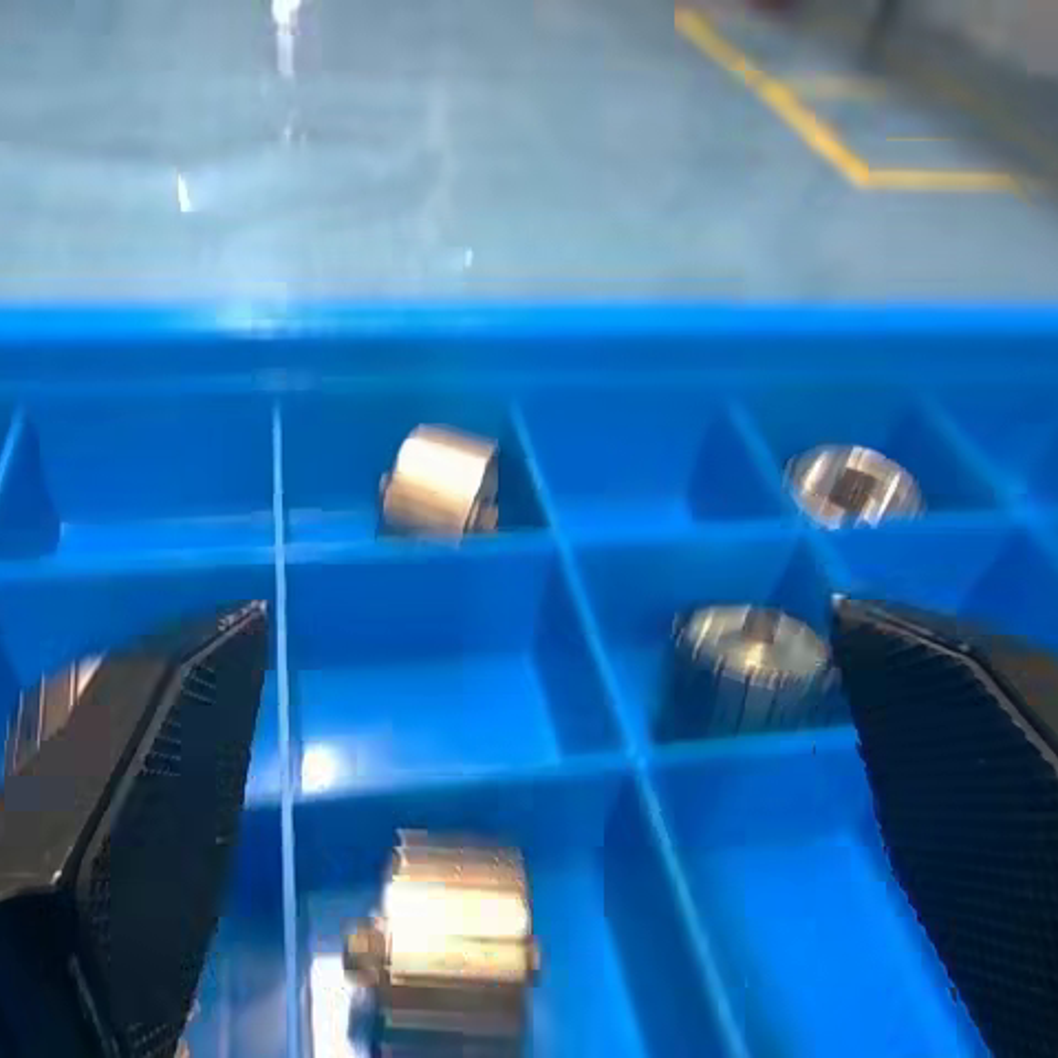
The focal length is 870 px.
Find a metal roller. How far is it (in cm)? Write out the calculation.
Pixel: (441, 486)
Edge pixels: (382, 480), (497, 480)
Span in pixels = 497 - 382 = 115 px
Real span ≈ 2.6 cm
Distance = focal length · real span / span in pixels = 870 · 2.6 / 115 = 19.7 cm
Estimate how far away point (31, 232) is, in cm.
34.4
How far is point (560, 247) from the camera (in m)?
0.376
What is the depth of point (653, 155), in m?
0.473
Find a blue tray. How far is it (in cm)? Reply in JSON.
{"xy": [1032, 435], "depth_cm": 24.0}
